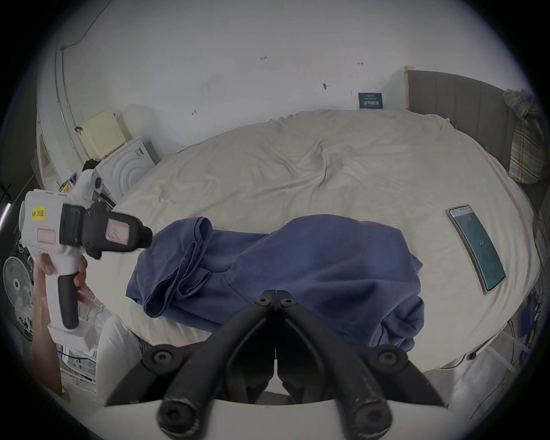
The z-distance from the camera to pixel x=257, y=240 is 8.8in.
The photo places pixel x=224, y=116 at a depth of 40.2in.
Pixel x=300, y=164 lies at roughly 14.5in from the camera.
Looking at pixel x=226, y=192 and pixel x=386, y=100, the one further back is pixel x=386, y=100.
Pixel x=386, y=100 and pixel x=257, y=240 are 50.1in apart.
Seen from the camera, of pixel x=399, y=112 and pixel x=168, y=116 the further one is pixel x=168, y=116.
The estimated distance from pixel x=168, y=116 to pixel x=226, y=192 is 51.8in.
